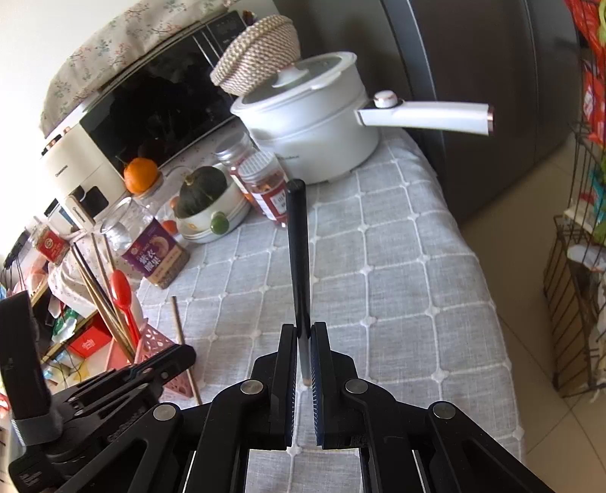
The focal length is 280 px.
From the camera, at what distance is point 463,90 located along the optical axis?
40.8 cm

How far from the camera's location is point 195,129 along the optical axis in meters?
0.603

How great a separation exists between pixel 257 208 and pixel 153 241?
0.655ft

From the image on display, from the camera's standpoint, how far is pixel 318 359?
0.080 meters

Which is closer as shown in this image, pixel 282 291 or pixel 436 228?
pixel 436 228

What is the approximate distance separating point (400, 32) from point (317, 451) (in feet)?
1.992

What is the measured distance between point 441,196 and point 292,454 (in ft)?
1.261

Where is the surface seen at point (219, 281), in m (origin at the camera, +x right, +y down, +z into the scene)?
(-0.139, 0.041, 0.448)

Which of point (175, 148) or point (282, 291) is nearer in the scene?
point (282, 291)

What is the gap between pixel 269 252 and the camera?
44.0cm

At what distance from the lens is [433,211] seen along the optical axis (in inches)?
13.85

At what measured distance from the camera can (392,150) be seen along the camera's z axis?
0.474m

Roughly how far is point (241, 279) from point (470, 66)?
1.882ft

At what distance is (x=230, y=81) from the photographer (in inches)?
16.19

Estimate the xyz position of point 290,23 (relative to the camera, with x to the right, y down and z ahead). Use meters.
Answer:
(-0.025, -0.400, 0.367)

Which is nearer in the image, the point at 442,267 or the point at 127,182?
the point at 442,267

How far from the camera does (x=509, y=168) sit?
59.6 cm

